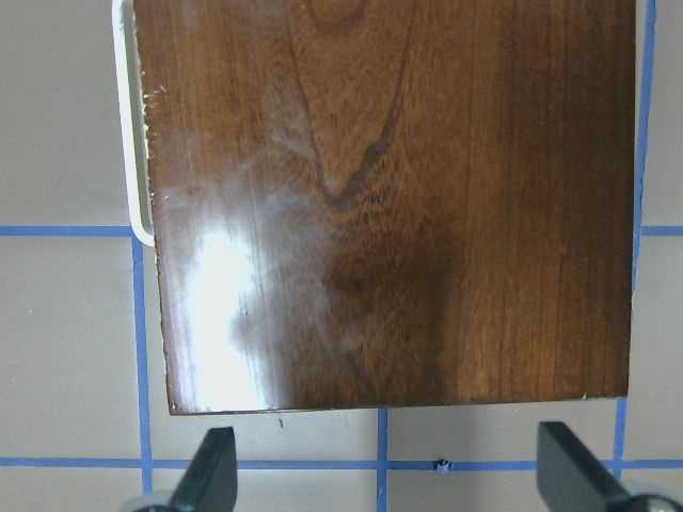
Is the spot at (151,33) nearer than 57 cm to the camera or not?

Yes

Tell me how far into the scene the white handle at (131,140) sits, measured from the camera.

Its depth is about 31.6 cm.

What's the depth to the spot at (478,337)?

The depth is 27.0 cm.

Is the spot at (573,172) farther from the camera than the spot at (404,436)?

No

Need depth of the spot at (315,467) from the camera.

The camera is 50.7 cm from the spot at (315,467).

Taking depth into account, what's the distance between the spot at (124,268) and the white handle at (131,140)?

~20.4 cm

